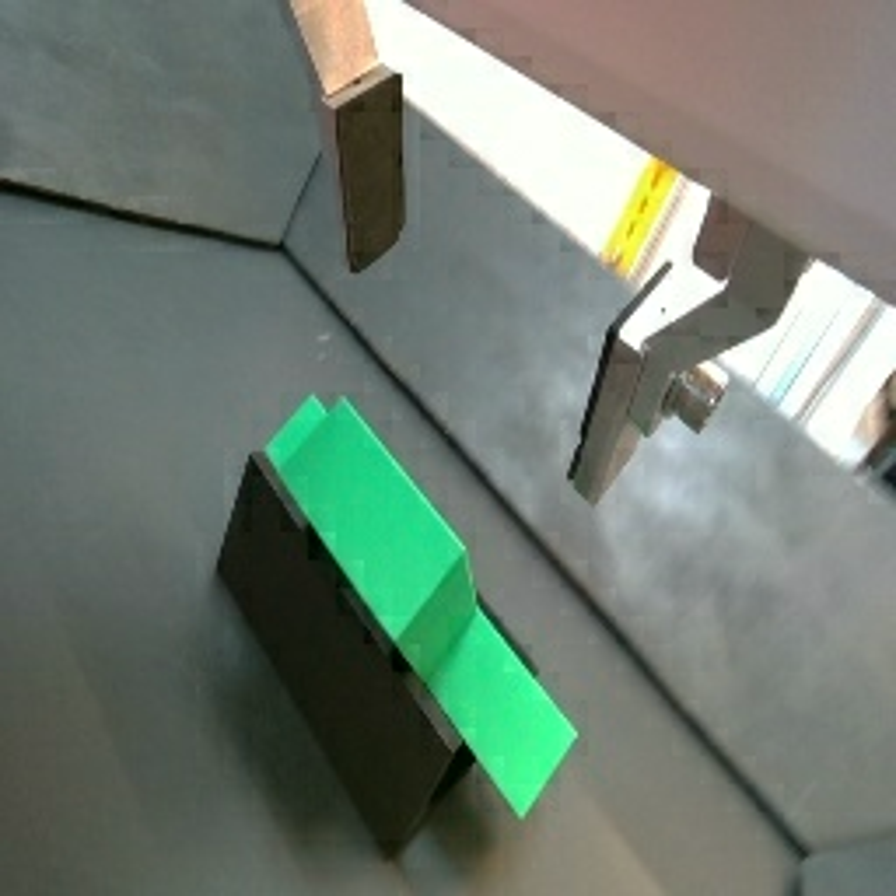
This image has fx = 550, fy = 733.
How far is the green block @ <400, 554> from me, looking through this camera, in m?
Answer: 0.169 m.
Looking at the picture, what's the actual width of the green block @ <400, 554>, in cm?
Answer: 2.9 cm.
